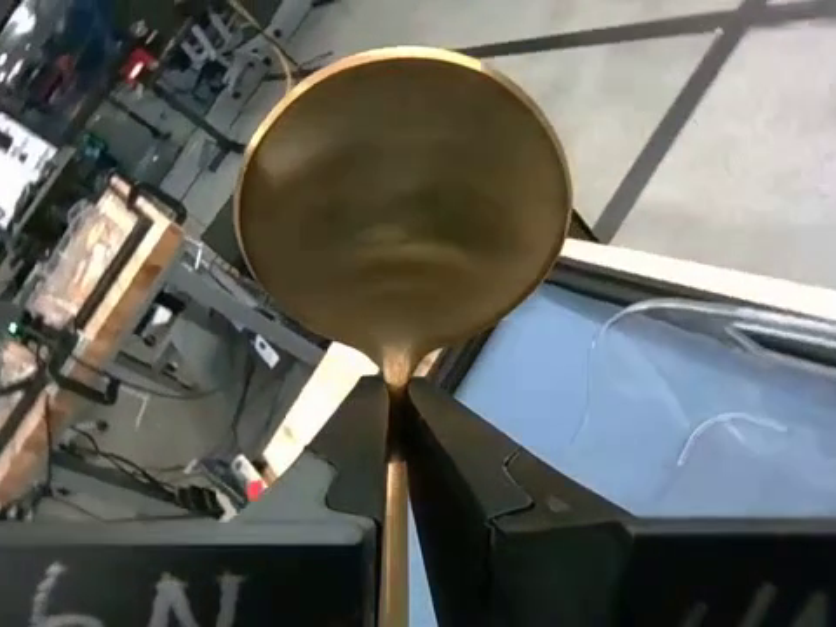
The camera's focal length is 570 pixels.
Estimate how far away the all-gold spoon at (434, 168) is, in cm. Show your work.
Actual size: about 5.9 cm
Edge pixels: (288, 315), (516, 87)
Size in the image = sqrt((516 - 288)^2 + (315 - 87)^2) = 322 px
Distance = focal length * actual size / size in the image = 570 * 5.9 / 322 = 10.4 cm
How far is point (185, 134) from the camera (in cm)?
464.2
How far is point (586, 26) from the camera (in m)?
1.928
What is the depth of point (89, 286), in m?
1.446
